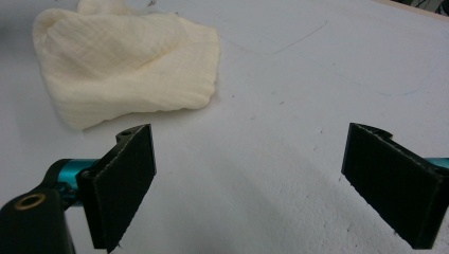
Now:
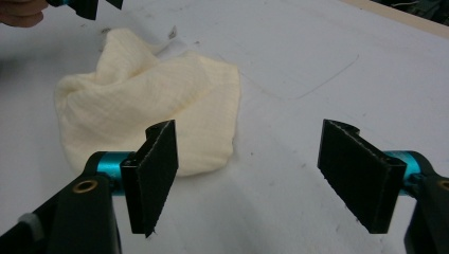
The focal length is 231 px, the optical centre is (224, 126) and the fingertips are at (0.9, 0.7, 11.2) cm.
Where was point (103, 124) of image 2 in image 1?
[86, 54]
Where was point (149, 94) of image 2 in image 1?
[132, 32]
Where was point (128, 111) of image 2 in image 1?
[112, 43]
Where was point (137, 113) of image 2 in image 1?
[120, 48]
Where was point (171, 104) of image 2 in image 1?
[153, 46]
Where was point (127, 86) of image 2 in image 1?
[110, 18]
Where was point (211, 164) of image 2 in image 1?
[194, 99]
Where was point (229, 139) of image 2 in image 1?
[211, 81]
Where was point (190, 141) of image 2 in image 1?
[173, 79]
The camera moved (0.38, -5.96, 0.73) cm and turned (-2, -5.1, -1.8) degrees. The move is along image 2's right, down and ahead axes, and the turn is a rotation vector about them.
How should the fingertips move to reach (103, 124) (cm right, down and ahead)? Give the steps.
In image 1: (86, 54)
Lens distortion: small
Corrected for the turn = (86, 54) rotated by (2, 5.1, 1.8) degrees = (113, 45)
Shift in y = 45 − 124 = -79 px
Pixels from centre = 45 − 126 = -81 px
Depth = (focal length × move down − pixels from centre × move ahead) ÷ shift = (231 × (-5.96) − (-81) × 0.73) ÷ (-79) = (-1376.76 − (-59.13)) ÷ (-79) = -1317.63 ÷ (-79) = 16.7 cm
Right of the camera = (x − centre x) × depth ÷ focal length = (103 − 224) × 16.7 ÷ 231 = -8.7 cm
Down from the camera = (y − centre y) × depth ÷ focal length = (124 − 126) × 16.7 ÷ 231 = -0.1 cm
From the fingertips = (right, down, depth) − fingertips = (-8.7, -0.1, 16.7) − (0.9, 0.7, 11.2) = (-9.6, -0.8, 5.5) cm
Between the fingers? no
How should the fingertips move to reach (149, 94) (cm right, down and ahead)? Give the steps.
In image 1: (132, 32)
Lens distortion: small
Corrected for the turn = (132, 32) rotated by (2, 5.1, 1.8) degrees = (157, 23)
Shift in y = 23 − 94 = -71 px
Pixels from centre = 23 − 126 = -103 px
Depth = (focal length × move down − pixels from centre × move ahead) ÷ shift = (231 × (-5.96) − (-103) × 0.73) ÷ (-71) = (-1376.76 − (-75.19)) ÷ (-71) = -1301.57 ÷ (-71) = 18.3 cm
Right of the camera = (x − centre x) × depth ÷ focal length = (149 − 224) × 18.3 ÷ 231 = -5.9 cm
Down from the camera = (y − centre y) × depth ÷ focal length = (94 − 126) × 18.3 ÷ 231 = -2.5 cm
From the fingertips = (right, down, depth) − fingertips = (-5.9, -2.5, 18.3) − (0.9, 0.7, 11.2) = (-6.8, -3.2, 7.1) cm
Between the fingers? no
